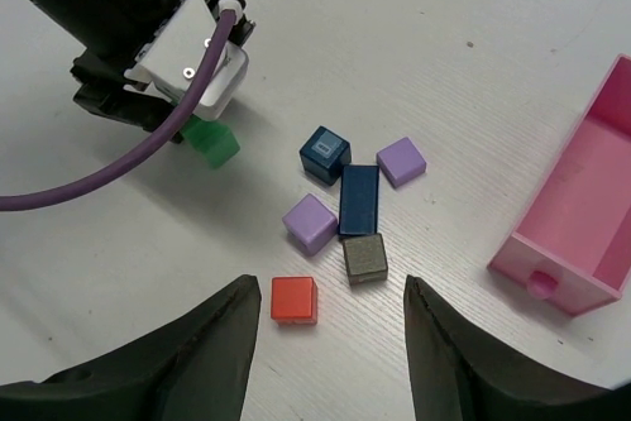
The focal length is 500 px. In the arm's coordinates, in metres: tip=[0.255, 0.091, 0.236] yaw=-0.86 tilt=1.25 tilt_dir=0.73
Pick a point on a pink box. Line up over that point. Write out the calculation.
Pink box: at (605, 201)
Where the gripper would land: (355, 366)
Gap right in the picture ≈ 0.197 m
Gap up in the picture ≈ 0.127 m
Picture right, in the arm's axes = (cos(yaw), sin(yaw)) = (cos(-0.86), sin(-0.86)) = (0.652, -0.758)
Picture up, in the arm's axes = (-sin(yaw), cos(yaw)) = (0.758, 0.652)
Move = gap right · picture right + gap up · picture up = 0.197 · (0.652, -0.758) + 0.127 · (0.758, 0.652) = (0.225, -0.067) m
Goal = tip + move = (0.255, 0.091) + (0.225, -0.067) = (0.480, 0.024) m
Length of the move = √(0.225² + (-0.067)²) = 0.235 m
Lined up before the move (within 0.02 m)? 0.235 ≥ 0.02, so no
